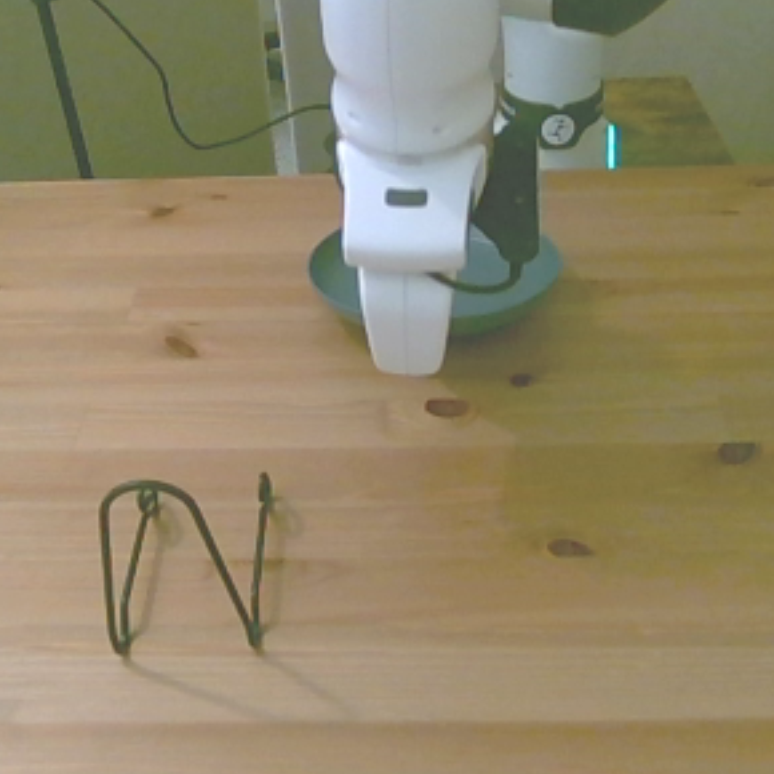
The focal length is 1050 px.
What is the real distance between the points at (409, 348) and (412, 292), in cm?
3.8
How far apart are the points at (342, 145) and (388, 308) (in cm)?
8.9
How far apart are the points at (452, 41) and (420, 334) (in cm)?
16.1
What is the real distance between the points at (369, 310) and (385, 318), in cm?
1.0
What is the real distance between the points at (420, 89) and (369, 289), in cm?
11.1
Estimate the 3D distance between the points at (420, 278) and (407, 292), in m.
0.010
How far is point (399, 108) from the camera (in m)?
0.514
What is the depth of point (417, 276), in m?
0.546
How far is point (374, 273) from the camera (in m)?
0.548
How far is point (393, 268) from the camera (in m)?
0.535
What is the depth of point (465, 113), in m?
0.530
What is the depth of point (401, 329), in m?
0.558
